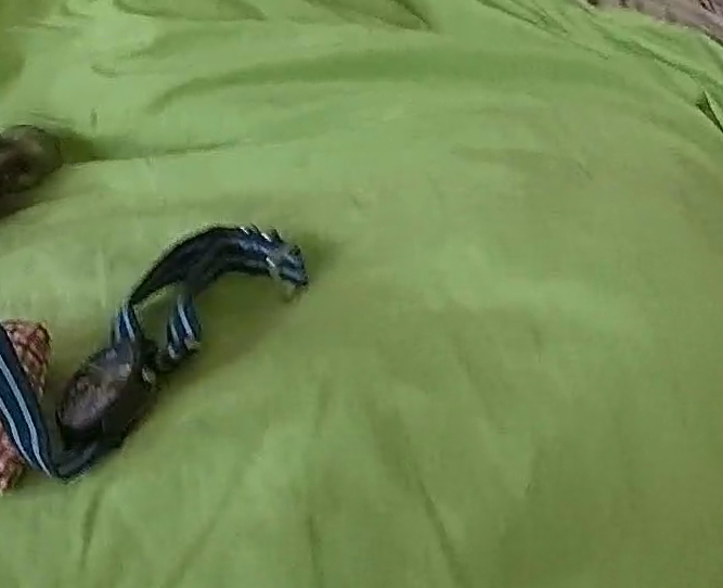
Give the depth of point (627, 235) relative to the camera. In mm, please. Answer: 240mm
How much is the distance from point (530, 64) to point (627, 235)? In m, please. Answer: 0.122m
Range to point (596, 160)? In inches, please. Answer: 10.7in
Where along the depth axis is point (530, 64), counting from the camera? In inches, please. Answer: 12.6in
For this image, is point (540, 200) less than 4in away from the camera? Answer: no
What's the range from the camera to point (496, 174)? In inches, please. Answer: 10.7in
